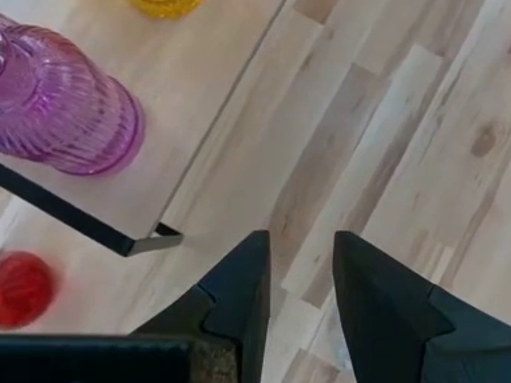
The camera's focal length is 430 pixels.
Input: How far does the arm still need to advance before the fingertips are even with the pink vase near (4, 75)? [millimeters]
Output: Approximately 72 mm.
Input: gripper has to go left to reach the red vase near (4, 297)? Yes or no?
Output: Yes.
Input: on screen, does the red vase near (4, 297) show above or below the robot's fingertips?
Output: Below.
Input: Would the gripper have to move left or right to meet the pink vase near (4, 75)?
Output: Left.
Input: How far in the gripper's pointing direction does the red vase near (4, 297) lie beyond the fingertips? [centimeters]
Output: Approximately 18.6 cm.
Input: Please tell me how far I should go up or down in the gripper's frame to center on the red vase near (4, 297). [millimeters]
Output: Down by 150 mm.
